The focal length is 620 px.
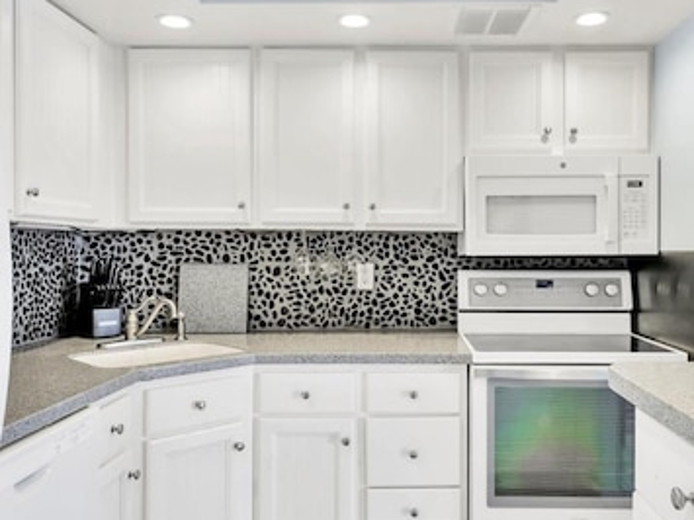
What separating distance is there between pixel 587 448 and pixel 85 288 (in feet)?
7.23

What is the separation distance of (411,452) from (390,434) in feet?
0.33

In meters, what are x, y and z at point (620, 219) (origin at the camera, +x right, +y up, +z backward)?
(1.14, 0.17, -2.48)

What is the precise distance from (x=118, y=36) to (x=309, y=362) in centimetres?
151

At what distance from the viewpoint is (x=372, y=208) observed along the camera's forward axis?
104 inches

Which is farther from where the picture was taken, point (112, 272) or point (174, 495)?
point (112, 272)

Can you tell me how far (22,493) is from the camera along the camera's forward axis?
4.57 feet

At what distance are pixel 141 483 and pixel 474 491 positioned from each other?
1127 millimetres

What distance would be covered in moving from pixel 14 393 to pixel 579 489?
1.80 meters

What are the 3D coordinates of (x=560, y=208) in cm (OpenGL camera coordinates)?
(89, 22, -251)

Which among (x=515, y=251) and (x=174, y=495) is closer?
(x=174, y=495)

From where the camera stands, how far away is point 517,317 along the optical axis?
2695 mm

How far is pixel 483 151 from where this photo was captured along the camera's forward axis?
2589 millimetres

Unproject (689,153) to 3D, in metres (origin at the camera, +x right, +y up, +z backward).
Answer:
(1.27, 0.40, -2.20)

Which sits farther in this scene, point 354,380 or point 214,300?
point 214,300

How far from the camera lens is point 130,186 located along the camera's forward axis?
106 inches

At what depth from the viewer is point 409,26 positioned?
7.90 feet

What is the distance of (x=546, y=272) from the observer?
2710mm

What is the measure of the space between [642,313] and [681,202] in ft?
1.87

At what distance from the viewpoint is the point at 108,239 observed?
2961 mm

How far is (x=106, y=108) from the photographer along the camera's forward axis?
263cm
